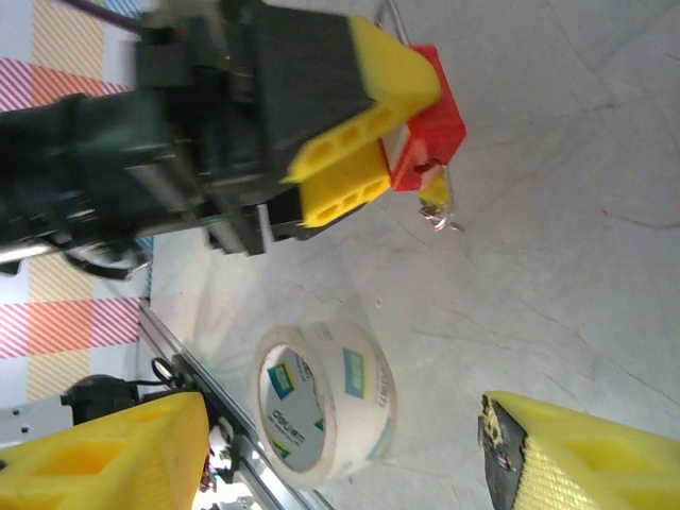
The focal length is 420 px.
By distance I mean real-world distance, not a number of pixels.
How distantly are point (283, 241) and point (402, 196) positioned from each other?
0.458 ft

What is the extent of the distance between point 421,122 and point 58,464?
14.1 centimetres

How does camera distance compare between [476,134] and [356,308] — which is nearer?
[476,134]

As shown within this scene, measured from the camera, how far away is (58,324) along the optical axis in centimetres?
67.1

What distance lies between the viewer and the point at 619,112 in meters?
0.165

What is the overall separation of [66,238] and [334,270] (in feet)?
0.604

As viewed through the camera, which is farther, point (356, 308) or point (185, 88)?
point (356, 308)

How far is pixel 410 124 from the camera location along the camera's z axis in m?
0.152

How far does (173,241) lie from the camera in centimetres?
59.5

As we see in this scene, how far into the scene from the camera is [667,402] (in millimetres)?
153

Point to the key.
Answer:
(436, 197)

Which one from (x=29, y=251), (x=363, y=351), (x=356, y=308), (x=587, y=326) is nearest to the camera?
(x=29, y=251)

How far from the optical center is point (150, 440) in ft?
0.228

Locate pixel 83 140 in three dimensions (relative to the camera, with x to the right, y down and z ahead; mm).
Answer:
(-85, -39, 140)

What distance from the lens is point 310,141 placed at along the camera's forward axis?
129 mm

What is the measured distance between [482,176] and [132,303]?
690mm

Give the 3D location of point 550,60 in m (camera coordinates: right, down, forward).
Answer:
(0.097, -0.088, 0.185)

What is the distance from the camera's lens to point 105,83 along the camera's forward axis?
2.100 ft
